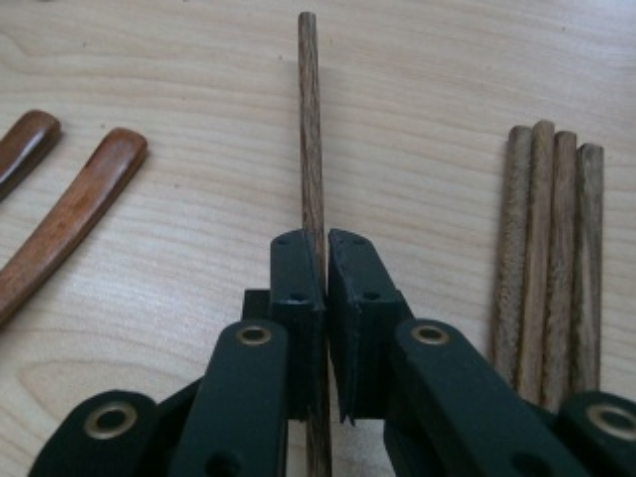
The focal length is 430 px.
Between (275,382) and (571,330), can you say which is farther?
(571,330)

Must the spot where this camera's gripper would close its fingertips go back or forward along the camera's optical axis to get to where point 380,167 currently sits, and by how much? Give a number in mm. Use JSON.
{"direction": "forward", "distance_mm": 40}

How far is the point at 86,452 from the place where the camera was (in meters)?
0.049

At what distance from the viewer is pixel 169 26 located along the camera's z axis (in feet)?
0.624

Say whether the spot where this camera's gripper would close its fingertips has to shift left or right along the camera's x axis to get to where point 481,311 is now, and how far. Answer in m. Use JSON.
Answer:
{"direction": "right", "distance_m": 0.048}

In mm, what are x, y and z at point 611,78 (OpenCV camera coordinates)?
(115, -63, 180)

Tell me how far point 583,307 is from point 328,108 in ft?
0.347

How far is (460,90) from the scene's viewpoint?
0.174m

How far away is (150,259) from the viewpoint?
0.430 feet

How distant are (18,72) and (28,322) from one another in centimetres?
11.8

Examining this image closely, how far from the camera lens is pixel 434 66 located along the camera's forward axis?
18.1 cm

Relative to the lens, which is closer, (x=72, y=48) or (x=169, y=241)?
(x=169, y=241)

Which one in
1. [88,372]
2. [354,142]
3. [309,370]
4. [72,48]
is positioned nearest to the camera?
[309,370]

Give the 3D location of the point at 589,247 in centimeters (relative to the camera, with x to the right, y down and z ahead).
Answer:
(7.8, 0.3, 13.2)

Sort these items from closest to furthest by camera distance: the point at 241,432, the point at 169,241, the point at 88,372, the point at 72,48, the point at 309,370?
1. the point at 241,432
2. the point at 309,370
3. the point at 88,372
4. the point at 169,241
5. the point at 72,48

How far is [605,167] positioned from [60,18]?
0.236 m

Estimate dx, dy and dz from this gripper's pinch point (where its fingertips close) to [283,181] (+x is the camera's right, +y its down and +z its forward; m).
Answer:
(-0.011, -0.028, 0.035)

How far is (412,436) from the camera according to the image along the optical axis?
72 mm

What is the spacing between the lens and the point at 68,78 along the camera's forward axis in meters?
0.171

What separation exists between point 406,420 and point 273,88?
0.138 metres

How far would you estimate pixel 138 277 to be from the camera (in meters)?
0.128

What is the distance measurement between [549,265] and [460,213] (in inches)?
1.17

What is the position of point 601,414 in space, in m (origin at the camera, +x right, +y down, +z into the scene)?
(0.036, 0.023, 0.059)

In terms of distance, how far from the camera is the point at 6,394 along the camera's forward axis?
109 mm

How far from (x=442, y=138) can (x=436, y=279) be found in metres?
0.057

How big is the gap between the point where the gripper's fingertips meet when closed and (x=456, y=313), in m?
0.045
